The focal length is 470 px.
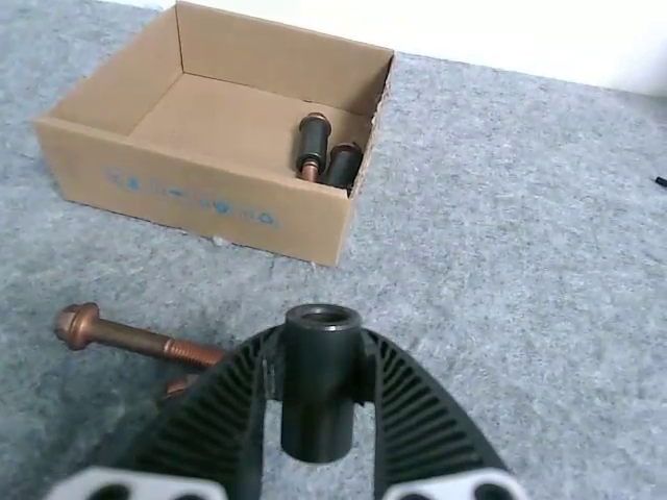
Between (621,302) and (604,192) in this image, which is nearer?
(621,302)

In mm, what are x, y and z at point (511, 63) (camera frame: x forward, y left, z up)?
(422, -148, 168)

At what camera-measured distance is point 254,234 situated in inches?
9.37

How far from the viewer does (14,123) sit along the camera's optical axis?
28.8cm

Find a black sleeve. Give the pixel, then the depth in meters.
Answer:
(318, 375), 0.103 meters

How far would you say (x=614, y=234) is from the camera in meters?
0.29

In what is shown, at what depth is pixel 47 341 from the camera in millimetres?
199

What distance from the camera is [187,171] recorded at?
216mm

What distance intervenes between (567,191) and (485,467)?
0.917 ft

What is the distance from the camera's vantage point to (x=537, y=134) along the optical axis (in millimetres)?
357

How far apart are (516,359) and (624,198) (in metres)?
0.17

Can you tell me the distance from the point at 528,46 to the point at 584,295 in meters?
0.26

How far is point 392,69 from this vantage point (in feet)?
0.96

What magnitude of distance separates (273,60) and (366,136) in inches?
3.26

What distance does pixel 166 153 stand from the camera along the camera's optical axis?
0.695 ft

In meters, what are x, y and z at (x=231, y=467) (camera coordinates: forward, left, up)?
(0.077, 0.018, -0.035)

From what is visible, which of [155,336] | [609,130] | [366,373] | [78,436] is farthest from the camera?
[609,130]

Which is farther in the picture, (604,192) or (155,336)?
(604,192)
